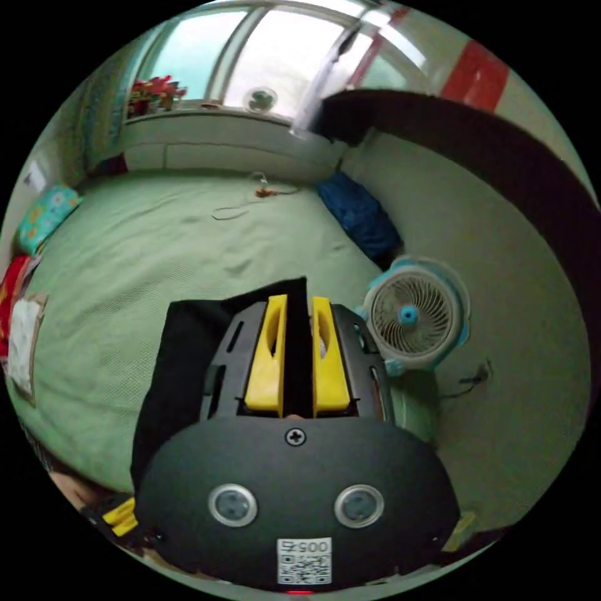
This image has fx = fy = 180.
* **depth of point (437, 416) (centimetres):** 46.6
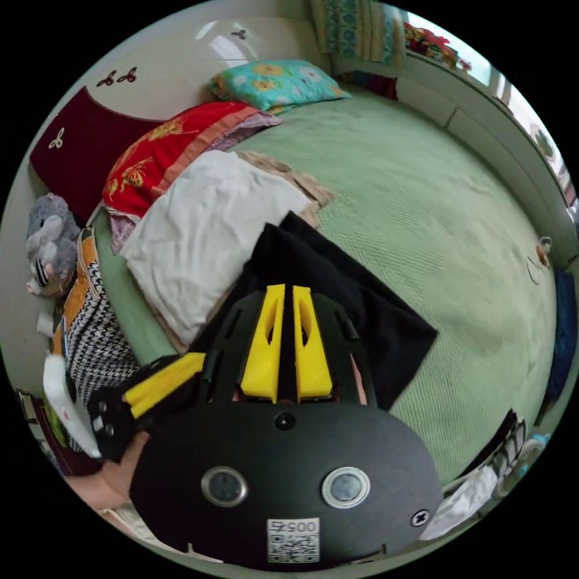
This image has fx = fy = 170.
* **depth of point (340, 204) (centimetres):** 30.0
